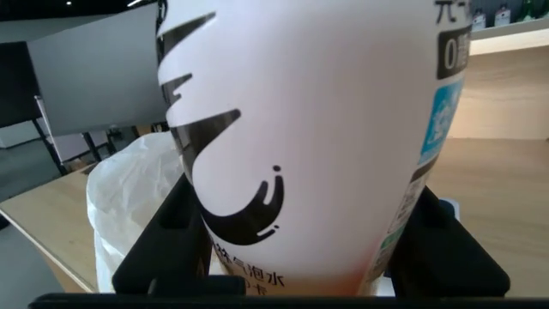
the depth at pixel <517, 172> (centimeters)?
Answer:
38.5 centimeters.
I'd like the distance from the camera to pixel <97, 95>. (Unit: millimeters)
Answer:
794 millimeters.
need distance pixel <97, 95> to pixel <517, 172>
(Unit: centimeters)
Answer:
95.7 centimeters.
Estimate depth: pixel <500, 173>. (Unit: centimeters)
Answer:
39.4 centimeters.
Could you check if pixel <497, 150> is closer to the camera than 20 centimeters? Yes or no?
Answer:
No.
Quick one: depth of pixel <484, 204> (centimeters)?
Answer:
34.5 centimeters.
